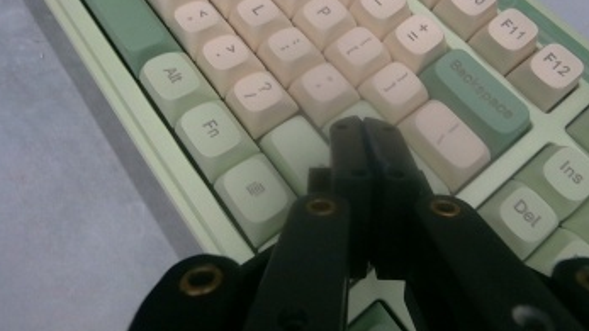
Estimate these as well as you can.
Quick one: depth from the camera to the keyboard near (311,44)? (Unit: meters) 0.126 meters
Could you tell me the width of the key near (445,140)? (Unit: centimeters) 1.7 centimeters
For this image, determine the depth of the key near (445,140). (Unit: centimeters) 11.3 centimeters
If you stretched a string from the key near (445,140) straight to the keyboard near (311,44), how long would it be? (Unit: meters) 0.054 meters
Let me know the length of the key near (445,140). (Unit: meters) 0.026 meters
